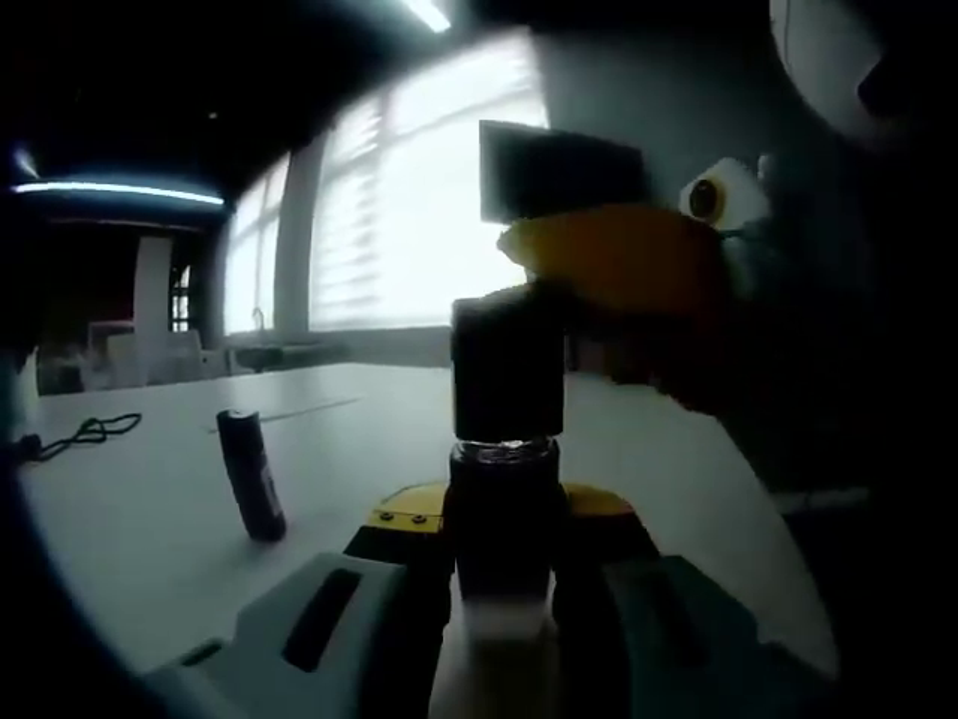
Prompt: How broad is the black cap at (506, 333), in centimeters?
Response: 3 cm

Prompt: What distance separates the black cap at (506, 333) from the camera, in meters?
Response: 0.09 m

